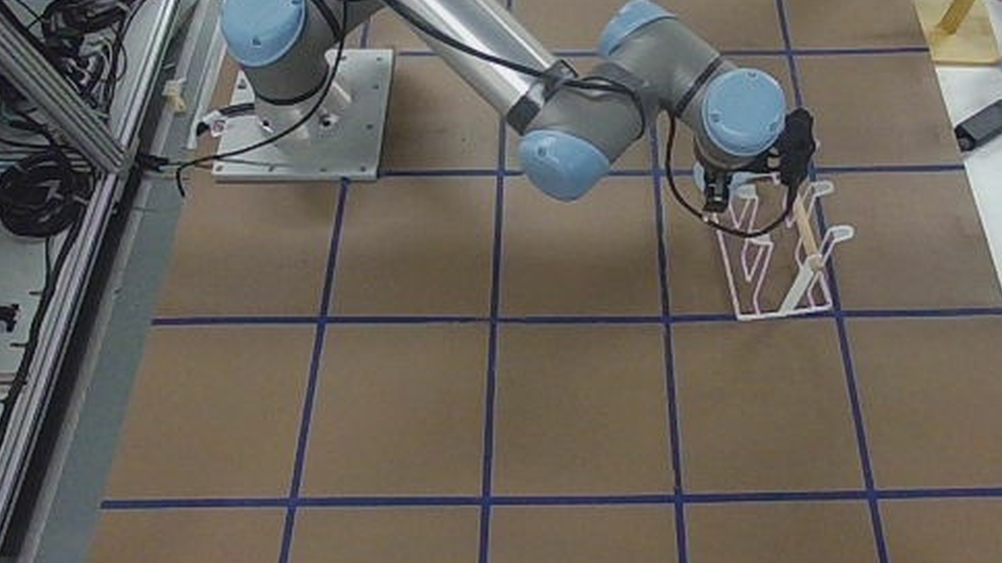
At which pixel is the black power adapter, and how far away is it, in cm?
(996, 116), 129.7 cm
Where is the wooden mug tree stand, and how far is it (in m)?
(965, 23), 1.395 m
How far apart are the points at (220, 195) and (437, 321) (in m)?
0.41
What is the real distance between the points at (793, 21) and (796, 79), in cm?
13.5
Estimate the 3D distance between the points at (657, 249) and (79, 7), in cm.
199.5
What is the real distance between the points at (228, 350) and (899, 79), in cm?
111.2
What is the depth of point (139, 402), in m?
1.01
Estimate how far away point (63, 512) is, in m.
1.70
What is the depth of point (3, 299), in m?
1.79
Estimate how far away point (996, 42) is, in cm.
139.1
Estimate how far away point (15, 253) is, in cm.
185.7
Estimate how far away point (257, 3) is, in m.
1.03
